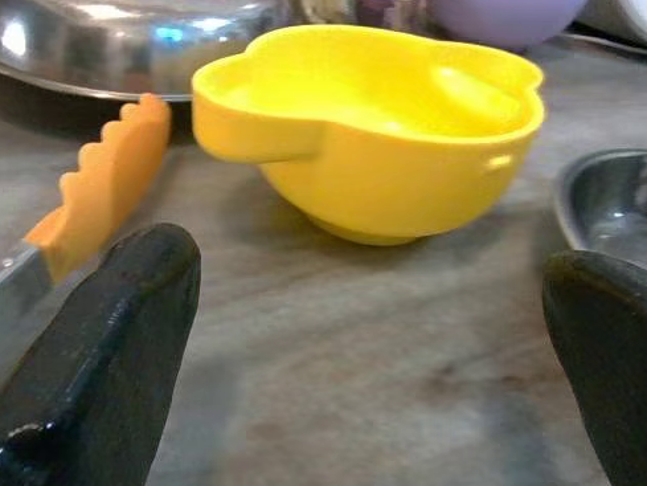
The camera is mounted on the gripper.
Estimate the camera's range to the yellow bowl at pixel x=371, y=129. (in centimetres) About 15.0 cm from the camera.
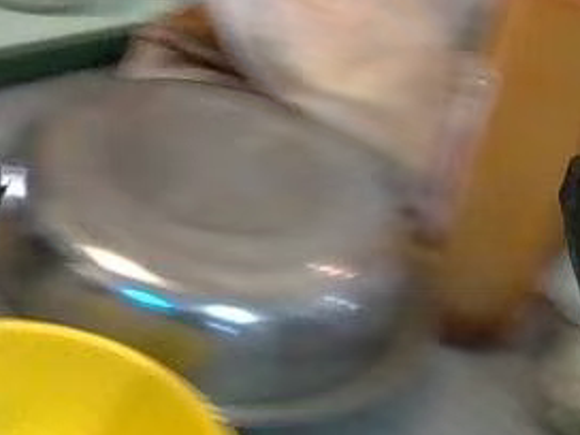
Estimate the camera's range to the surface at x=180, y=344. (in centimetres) About 25.3 cm from the camera.
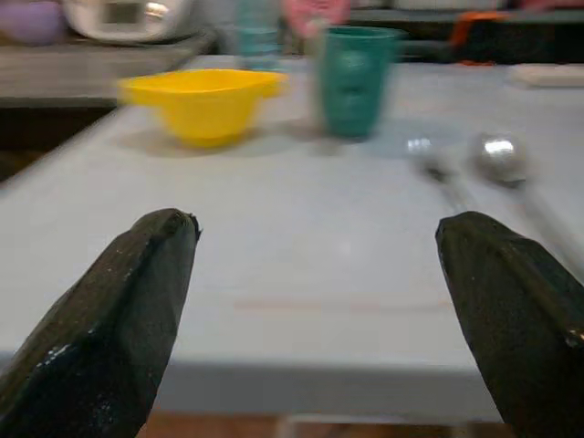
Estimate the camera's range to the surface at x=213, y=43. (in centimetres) About 102.7 cm from the camera.
